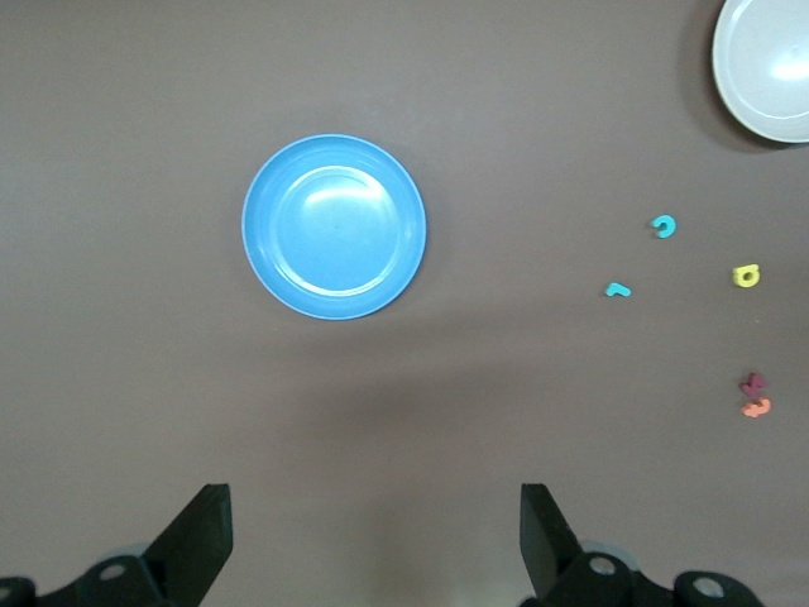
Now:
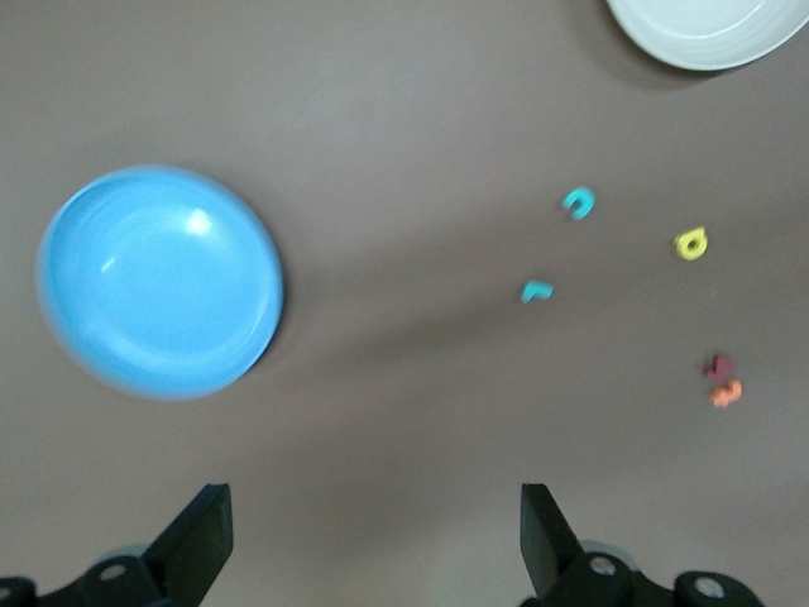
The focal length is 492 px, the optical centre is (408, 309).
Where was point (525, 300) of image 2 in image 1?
[607, 295]
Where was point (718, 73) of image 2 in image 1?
[789, 146]
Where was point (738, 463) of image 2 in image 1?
[758, 473]
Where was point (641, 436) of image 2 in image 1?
[680, 432]
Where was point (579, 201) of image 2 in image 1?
[664, 224]
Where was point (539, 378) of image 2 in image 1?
[605, 364]
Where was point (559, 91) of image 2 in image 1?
[663, 138]
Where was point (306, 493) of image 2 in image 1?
[394, 428]
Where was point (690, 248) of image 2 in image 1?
[745, 279]
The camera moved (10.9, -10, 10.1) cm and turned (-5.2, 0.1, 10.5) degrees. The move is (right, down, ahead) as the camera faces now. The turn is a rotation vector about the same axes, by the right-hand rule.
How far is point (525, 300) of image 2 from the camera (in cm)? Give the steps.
Match in image 1: (607, 295)
Lens distortion: small
With the camera's turn undone = (607, 295) rotated by (5.2, -0.1, -10.5) degrees = (598, 214)
Shift in y = 214 − 300 = -86 px
Pixels from centre = 214 − 309 = -95 px
Depth = (focal length × move down − pixels from centre × move ahead) ÷ shift = (492 × (-10) − (-95) × 10.1) ÷ (-86) = (-4920 − (-959.5)) ÷ (-86) = -3960.5 ÷ (-86) = 46.1 cm
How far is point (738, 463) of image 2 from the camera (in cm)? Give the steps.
Match in image 1: (758, 473)
Lens distortion: small
With the camera's turn undone = (758, 473) rotated by (5.2, -0.1, -10.5) degrees = (769, 360)
Shift in y = 360 − 463 = -103 px
Pixels from centre = 360 − 309 = 51 px
Depth = (focal length × move down − pixels from centre × move ahead) ÷ shift = (492 × (-10) − 51 × 10.1) ÷ (-103) = (-4920 − 515.1) ÷ (-103) = -5435.1 ÷ (-103) = 52.8 cm
